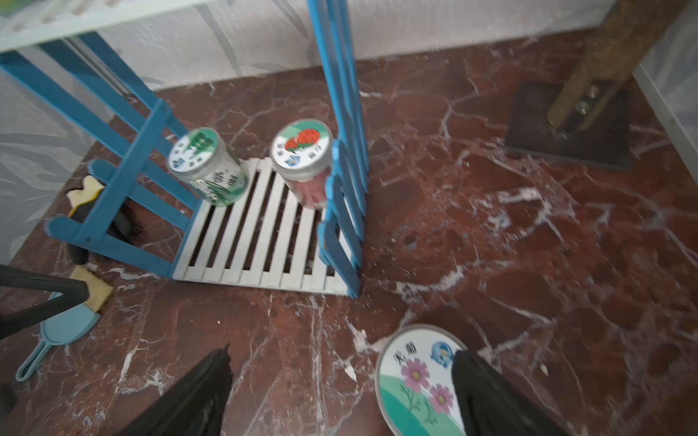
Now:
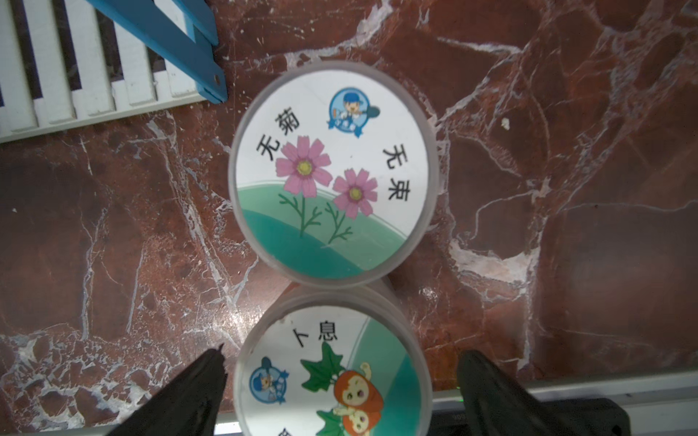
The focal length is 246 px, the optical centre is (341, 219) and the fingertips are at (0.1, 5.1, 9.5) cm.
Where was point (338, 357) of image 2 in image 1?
out of view
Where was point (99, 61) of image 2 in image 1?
[302, 264]
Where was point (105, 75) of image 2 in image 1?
[303, 271]
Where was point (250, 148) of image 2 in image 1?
[390, 355]
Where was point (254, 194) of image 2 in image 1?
[387, 381]
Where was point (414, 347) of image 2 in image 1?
out of view
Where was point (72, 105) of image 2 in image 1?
[281, 280]
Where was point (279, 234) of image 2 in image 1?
[398, 409]
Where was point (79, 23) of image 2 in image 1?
[300, 246]
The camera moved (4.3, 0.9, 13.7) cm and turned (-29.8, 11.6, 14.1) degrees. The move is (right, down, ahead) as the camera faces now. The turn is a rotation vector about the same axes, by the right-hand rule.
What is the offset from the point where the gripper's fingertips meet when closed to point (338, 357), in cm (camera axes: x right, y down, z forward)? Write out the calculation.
In image 1: out of view, so can't triangulate
Depth by eye ≈ 10.2 cm
Right of the camera ≈ -0.1 cm
Down from the camera ≈ 5.3 cm
Offset = (right, down, depth) - fingertips = (-0.1, 5.3, 10.2) - (0.1, 5.1, 9.5) = (-0.2, 0.2, 0.7) cm
Between the fingers? yes
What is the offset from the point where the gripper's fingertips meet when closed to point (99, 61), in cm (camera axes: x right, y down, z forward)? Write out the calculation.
In image 1: (302, 264)
Lens distortion: small
Corrected for the turn = (302, 264) rotated by (29.8, -11.6, -14.1) degrees = (242, 148)
Shift in x = 242 - 99 = 143 px
Pixels from centre = 242 - 341 = -99 px
Depth = (focal length × move right - pixels from centre × move ahead) / shift = (246 × 4.3 - (-99) × 13.7) / 143 = (1057.8 - (-1356.3)) / 143 = 2414.1 / 143 = 16.9 cm
Right of the camera ≈ -16.7 cm
Down from the camera ≈ -10.2 cm
Offset = (right, down, depth) - fingertips = (-16.7, -10.2, 16.9) - (0.1, 5.1, 9.5) = (-16.8, -15.3, 7.4) cm
Between the fingers? no
